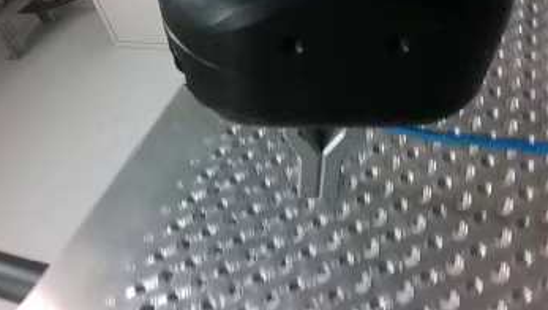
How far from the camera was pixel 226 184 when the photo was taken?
0.294m

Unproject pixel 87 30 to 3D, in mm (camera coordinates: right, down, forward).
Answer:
(-742, -494, 1935)

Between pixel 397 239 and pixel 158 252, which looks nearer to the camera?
pixel 397 239

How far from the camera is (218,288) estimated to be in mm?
245

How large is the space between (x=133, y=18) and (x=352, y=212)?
62.05 inches

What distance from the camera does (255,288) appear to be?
24.1 cm

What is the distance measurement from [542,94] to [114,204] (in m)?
0.274

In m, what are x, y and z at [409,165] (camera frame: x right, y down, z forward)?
(0.079, 0.006, 0.277)

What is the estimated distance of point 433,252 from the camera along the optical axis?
23.5 cm

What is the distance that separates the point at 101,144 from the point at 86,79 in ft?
1.205

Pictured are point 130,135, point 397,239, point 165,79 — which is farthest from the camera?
point 165,79

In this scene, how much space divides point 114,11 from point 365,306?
5.441ft

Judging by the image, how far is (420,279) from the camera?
0.227 m

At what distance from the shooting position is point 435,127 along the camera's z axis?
0.965 ft

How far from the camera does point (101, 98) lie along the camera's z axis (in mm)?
1605

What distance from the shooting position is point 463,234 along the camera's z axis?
0.239 m

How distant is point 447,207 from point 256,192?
0.352 feet

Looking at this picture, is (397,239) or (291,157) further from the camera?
(291,157)

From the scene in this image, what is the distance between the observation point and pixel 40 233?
1275 millimetres

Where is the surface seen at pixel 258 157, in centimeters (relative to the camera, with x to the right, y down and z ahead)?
(-1.0, 0.2, 30.5)

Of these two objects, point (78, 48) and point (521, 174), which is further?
point (78, 48)

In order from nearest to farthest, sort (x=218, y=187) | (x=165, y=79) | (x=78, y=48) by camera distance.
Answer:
(x=218, y=187) < (x=165, y=79) < (x=78, y=48)

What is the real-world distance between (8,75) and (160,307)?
1.875 m
